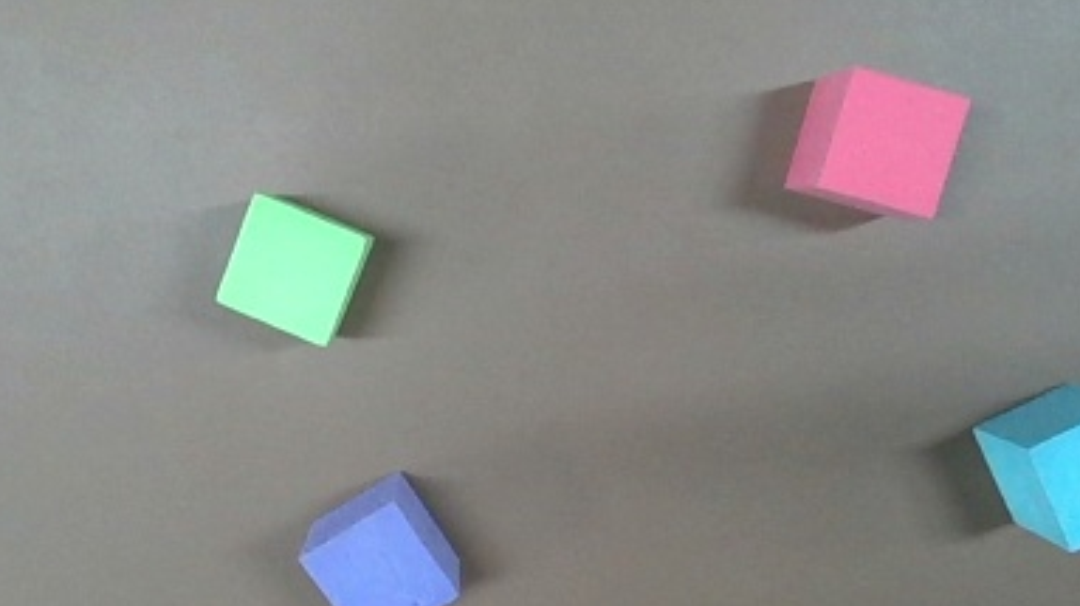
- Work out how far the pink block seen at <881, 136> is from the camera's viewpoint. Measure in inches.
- Somewhere near 21.0 in.
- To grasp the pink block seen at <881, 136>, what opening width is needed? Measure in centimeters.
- Approximately 7.2 cm.
